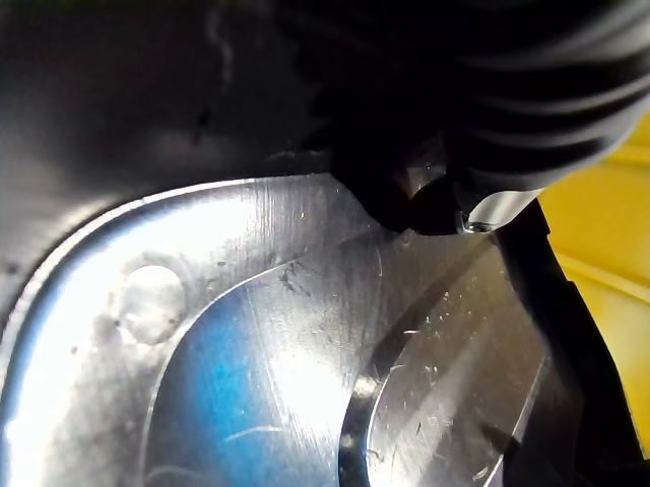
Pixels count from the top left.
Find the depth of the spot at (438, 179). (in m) About 0.091m
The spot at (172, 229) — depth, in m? About 0.072m
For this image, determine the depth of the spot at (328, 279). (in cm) About 9.5cm
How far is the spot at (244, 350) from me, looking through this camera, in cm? About 7.6cm
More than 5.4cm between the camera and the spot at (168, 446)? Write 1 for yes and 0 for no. 1
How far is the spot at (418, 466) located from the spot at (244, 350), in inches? About 3.5in
